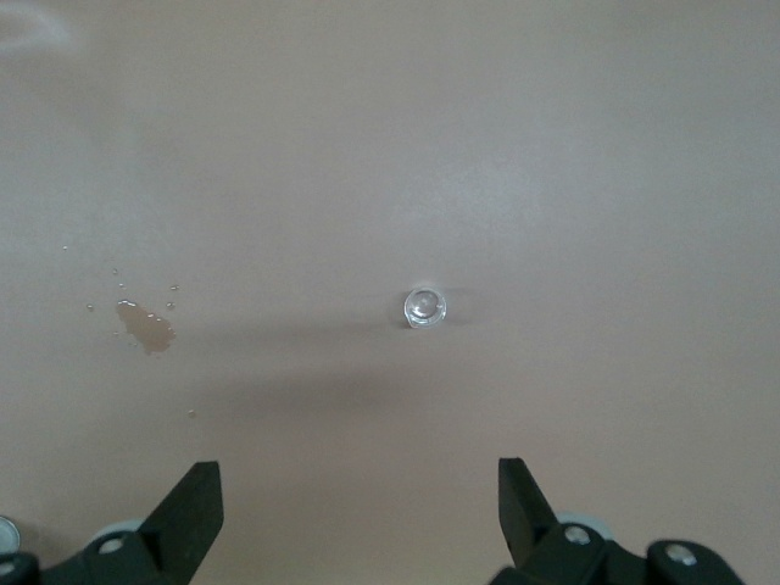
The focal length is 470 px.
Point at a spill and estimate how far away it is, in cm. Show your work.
Pixel: (152, 332)
Opposite edges: (123, 299), (166, 348)
Span in the image = sqrt((166 - 123)^2 + (348 - 299)^2) = 65 px
Real span: about 8.9 cm
Distance from the camera = focal length * real span / span in the image = 470 * 8.9 / 65 = 64.4 cm
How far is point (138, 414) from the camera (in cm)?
66.5
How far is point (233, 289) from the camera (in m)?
0.64
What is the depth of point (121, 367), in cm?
65.8
